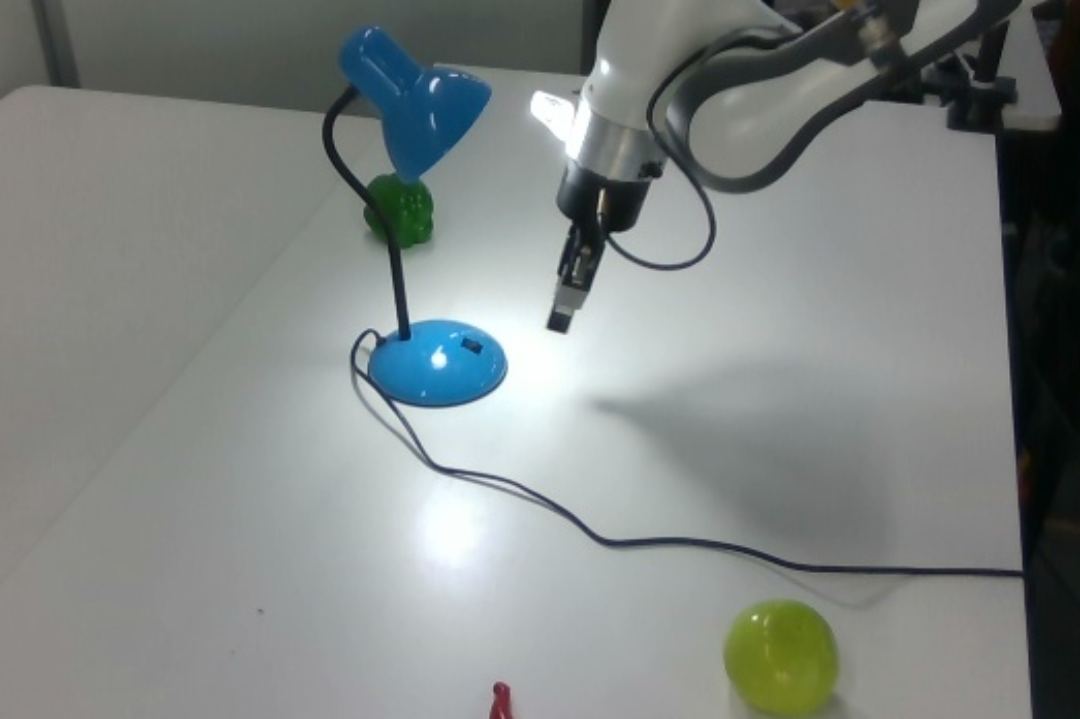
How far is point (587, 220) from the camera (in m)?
1.082
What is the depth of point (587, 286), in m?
1.092
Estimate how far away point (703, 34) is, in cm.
97.7
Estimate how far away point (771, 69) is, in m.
0.888
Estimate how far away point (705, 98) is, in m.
0.908
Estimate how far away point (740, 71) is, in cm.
89.7
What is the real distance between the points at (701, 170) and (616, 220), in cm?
15.4
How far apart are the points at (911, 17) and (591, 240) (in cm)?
32.7
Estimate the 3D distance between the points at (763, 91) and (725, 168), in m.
0.060
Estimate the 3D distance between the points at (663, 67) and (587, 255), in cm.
18.2
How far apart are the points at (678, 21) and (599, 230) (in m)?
0.193
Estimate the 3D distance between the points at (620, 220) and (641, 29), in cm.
17.0
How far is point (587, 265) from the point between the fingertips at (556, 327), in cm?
10.2
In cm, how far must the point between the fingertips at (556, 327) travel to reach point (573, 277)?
10.8
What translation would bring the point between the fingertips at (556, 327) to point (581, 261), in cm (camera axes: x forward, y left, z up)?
-9.7, -1.2, 5.2
